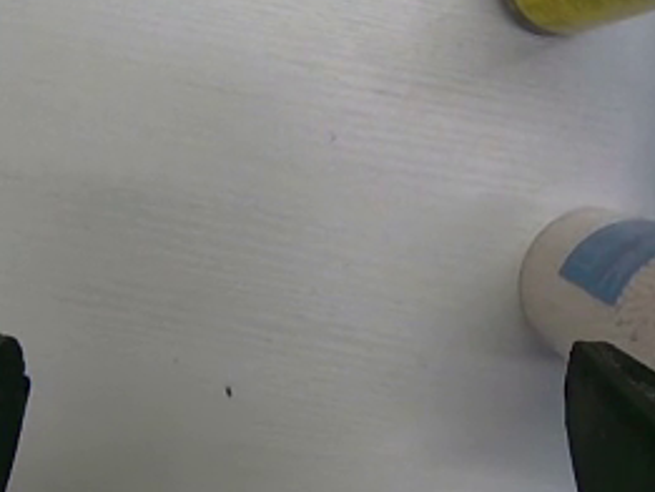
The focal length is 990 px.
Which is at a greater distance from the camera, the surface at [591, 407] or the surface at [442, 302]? In terms of distance to the camera, between the surface at [591, 407] and the surface at [442, 302] the larger belongs to the surface at [442, 302].
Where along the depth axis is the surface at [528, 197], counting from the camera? The estimated depth of the surface at [528, 197] from the camera is 375 mm.
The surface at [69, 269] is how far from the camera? The surface at [69, 269] sits 359 mm from the camera.
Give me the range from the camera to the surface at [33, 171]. The surface at [33, 171] appears at a camera distance of 352 mm.
